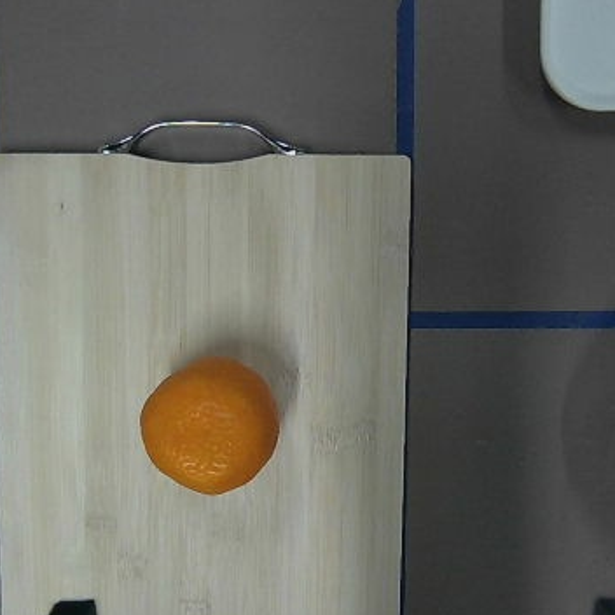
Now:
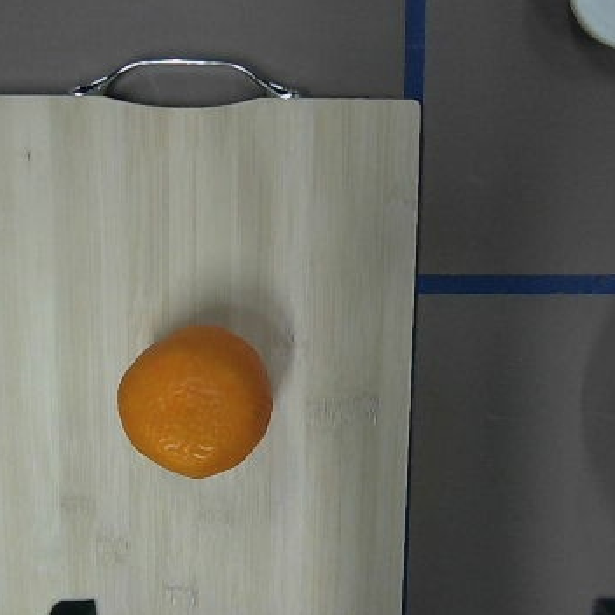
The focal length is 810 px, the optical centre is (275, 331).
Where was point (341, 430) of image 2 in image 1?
[342, 453]
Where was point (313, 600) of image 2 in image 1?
[318, 612]
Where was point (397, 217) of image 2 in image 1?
[391, 260]
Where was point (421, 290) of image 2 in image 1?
[413, 326]
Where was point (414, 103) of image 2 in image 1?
[405, 159]
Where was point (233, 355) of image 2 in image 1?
[244, 383]
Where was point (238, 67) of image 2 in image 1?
[248, 127]
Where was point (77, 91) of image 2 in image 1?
[105, 149]
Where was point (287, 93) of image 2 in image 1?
[292, 150]
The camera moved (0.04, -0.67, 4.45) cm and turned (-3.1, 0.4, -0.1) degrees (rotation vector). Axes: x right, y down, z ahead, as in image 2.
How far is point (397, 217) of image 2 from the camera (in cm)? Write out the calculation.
In image 1: (391, 260)
Lens distortion: small
Corrected for the turn = (391, 260) rotated by (3.1, -0.4, 0.1) degrees = (386, 216)
Disparity in x = 386 - 397 = -11 px
Pixels from centre = 386 - 275 = 111 px
Depth = (focal length * move right - pixels from centre * move ahead) / disparity = (810 * 0.04 - 111 * 4.45) / (-11) = (32.4 - 493.95) / (-11) = -461.55 / (-11) = 42.0 cm
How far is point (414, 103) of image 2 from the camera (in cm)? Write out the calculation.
In image 1: (405, 159)
Lens distortion: small
Corrected for the turn = (405, 159) rotated by (3.1, -0.4, 0.1) degrees = (401, 113)
Disparity in x = 401 - 414 = -13 px
Pixels from centre = 401 - 275 = 126 px
Depth = (focal length * move right - pixels from centre * move ahead) / disparity = (810 * 0.04 - 126 * 4.45) / (-13) = (32.4 - 560.7) / (-13) = -528.3 / (-13) = 40.6 cm
